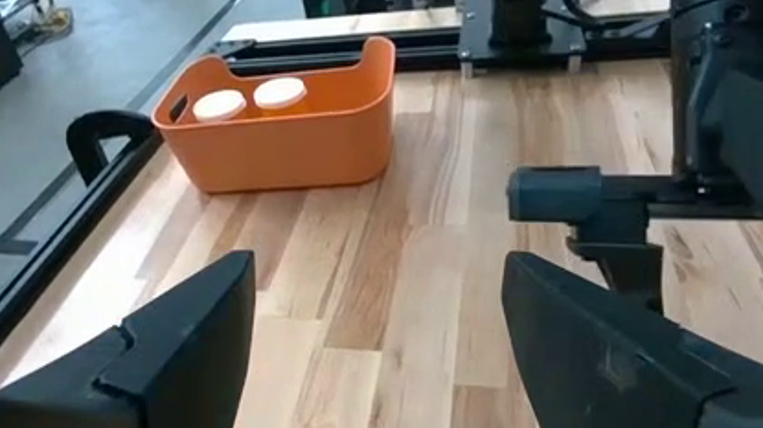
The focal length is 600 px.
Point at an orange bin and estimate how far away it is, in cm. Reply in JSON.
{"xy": [289, 123], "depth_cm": 45.7}
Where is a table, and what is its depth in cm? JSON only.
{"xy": [434, 265], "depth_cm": 41.0}
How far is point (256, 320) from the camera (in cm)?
39.7
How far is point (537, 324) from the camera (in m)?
0.09
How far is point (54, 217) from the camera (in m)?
2.06
